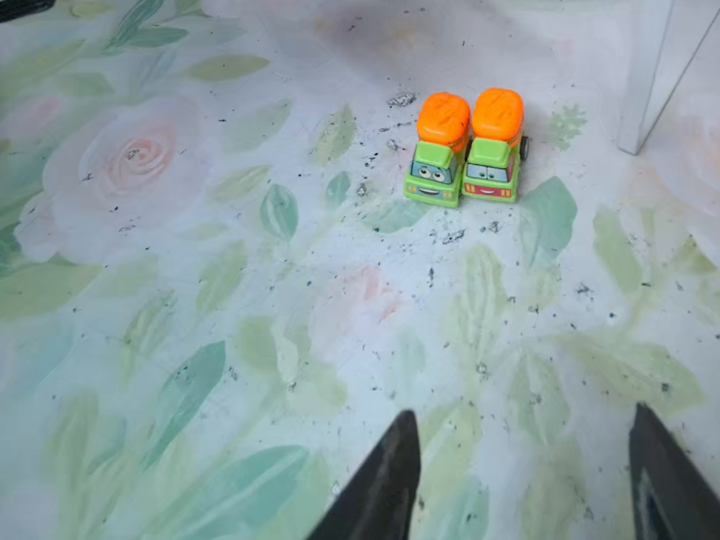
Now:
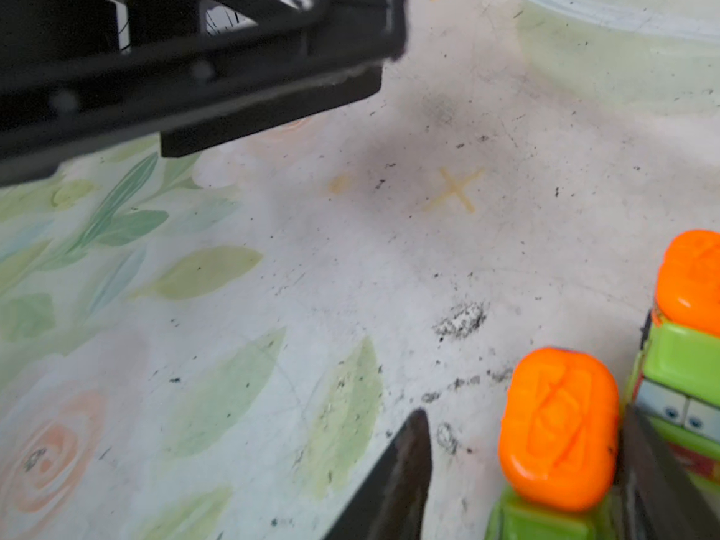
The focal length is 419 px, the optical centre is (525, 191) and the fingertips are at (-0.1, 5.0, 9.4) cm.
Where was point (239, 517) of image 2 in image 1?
[279, 174]
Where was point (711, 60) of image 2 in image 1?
out of view
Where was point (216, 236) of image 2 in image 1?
[232, 48]
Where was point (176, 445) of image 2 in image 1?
[232, 147]
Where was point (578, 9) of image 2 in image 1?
out of view
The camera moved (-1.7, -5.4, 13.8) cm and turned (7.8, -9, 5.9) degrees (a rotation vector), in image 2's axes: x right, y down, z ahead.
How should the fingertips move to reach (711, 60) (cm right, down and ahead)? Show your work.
Match in image 1: out of view, so can't triangulate
Estimated depth ≈ 19.8 cm
Right of the camera ≈ 8.8 cm
Down from the camera ≈ -5.8 cm
Offset = (right, down, depth) − fingertips = (8.8, -5.8, 19.8) − (-0.1, 5.0, 9.4) = (8.9, -10.8, 10.4) cm
If I closed now, would that point be between the fingertips? no
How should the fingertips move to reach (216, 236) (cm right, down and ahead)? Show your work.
Match in image 1: (232, 48)
Lens distortion: small
With the camera's turn undone = (232, 48) rotated by (-7.8, 9, -5.9) degrees = (319, 143)
Parallax in x = 319 − 216 = 103 px
Pixels from centre = 319 − 525 = -206 px
Depth = (focal length × move right − pixels from centre × move ahead) ÷ parallax = (419 × (-1.7) − (-206) × 13.8) ÷ 103 = (-712.3 − (-2842.8)) ÷ 103 = 2130.5 ÷ 103 = 20.7 cm
Right of the camera ≈ -15.2 cm
Down from the camera ≈ 2.0 cm
Offset = (right, down, depth) − fingertips = (-15.2, 2.0, 20.7) − (-0.1, 5.0, 9.4) = (-15.1, -3.0, 11.3) cm
If I closed now, would that point be between the fingertips? no
